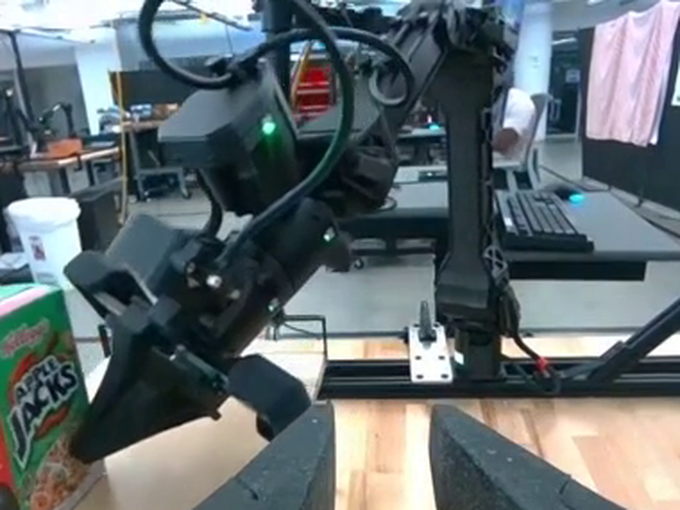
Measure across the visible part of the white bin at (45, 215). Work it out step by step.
True size: about 35.9 cm
Opposite edges: (22, 243), (79, 243)
Apparent size = 79 - 22 = 57 px
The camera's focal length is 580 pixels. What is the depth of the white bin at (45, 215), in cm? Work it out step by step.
Distance from the camera = focal length * true size / apparent size = 580 * 35.9 / 57 = 365.3 cm
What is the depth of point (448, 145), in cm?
59.0
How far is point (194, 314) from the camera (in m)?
0.323
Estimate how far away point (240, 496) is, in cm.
7.0
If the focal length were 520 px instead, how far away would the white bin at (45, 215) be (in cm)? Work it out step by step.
Distance from the camera = focal length * true size / apparent size = 520 * 35.9 / 57 = 327.5 cm
